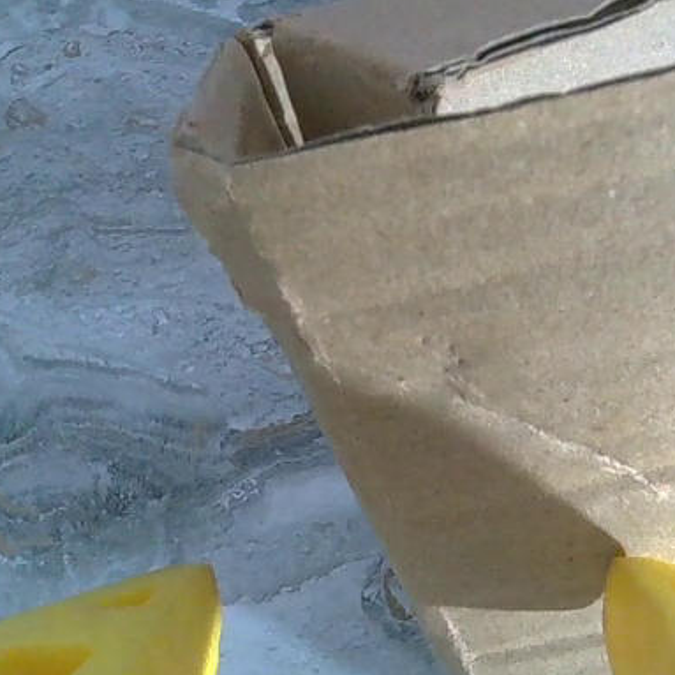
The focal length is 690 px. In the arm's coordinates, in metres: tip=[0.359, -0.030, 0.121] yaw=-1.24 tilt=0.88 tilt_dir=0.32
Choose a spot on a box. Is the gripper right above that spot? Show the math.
Box: at (513, 187)
Spot straight below the gripper: (407, 599)
Offset right in the picture ≈ 0.010 m
Offset up in the picture ≈ 0.032 m
Picture right, in the arm's axes = (cos(yaw), sin(yaw)) = (cos(-1.24), sin(-1.24)) = (0.325, -0.946)
Picture up, in the arm's axes = (-sin(yaw), cos(yaw)) = (0.946, 0.325)
Move = offset right * picture right + offset up * picture up = 0.010 * (0.325, -0.946) + 0.032 * (0.946, 0.325) = (0.034, 0.001) m
Target = tip + move = (0.359, -0.030) + (0.034, 0.001) = (0.393, -0.029) m
Length of the move = sqrt(0.034^2 + 0.001^2) = 0.034 m
Lined up (within 0.02 m)? 0.034 >= 0.02, so no
